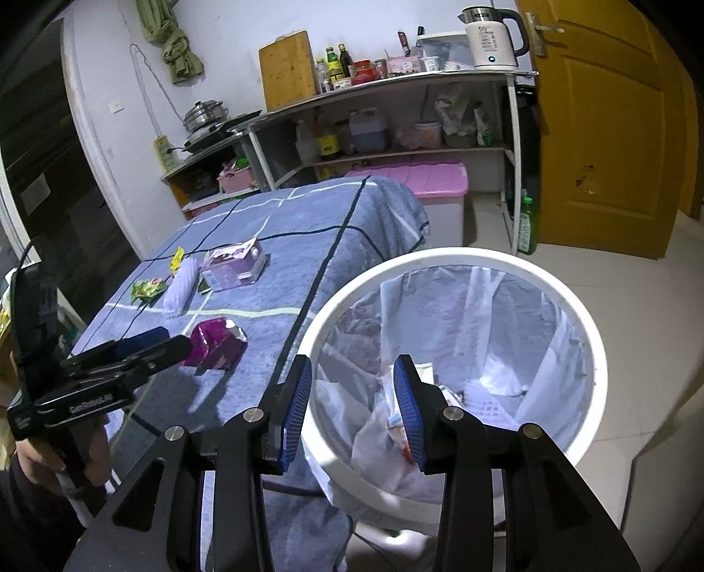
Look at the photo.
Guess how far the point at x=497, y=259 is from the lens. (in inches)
It's roughly 9.3 in from the lens.
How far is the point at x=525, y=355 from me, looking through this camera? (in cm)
The camera is 24.8 cm from the point at x=525, y=355.
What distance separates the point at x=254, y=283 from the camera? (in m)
Roughly 0.308 m from the viewpoint.
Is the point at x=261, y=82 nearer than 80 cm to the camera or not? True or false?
false
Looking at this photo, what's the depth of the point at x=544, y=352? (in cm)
That's 20.7 cm.
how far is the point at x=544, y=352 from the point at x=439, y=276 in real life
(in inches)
5.4 in
